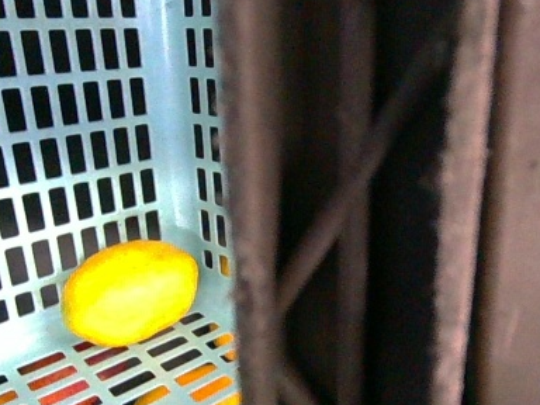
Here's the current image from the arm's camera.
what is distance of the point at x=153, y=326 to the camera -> 33.2 cm
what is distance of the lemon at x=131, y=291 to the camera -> 32.2 cm
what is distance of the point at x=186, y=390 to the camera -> 29.6 cm
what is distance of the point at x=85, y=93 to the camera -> 31.8 cm
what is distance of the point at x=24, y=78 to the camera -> 29.6 cm
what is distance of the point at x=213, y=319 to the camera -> 34.8 cm
